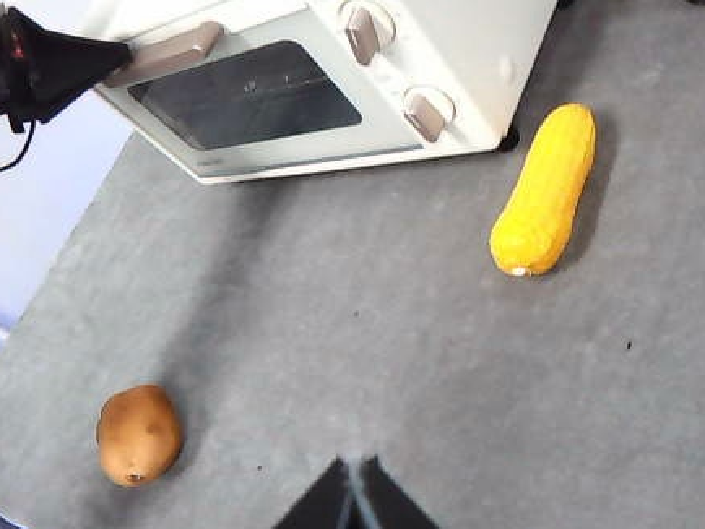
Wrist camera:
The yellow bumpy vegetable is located 34 centimeters from the end effector's fingertips.
